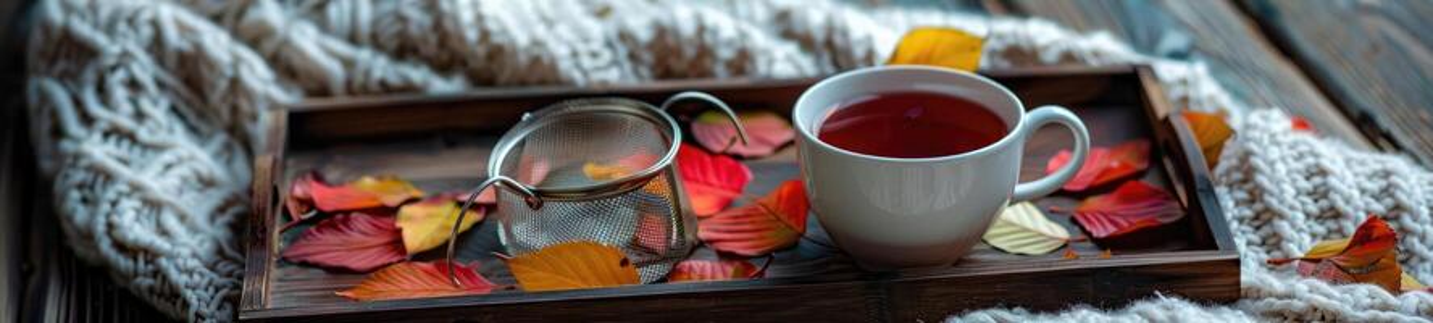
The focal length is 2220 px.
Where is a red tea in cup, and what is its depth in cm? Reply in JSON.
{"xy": [912, 125], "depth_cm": 86.5}
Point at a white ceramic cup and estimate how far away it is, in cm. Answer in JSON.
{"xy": [920, 186], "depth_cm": 81.5}
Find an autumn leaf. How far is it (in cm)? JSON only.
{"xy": [420, 281], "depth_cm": 86.6}
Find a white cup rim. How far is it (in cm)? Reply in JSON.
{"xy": [910, 68], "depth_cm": 88.0}
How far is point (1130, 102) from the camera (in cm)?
98.9
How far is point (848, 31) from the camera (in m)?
1.058
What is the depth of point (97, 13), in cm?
105.2
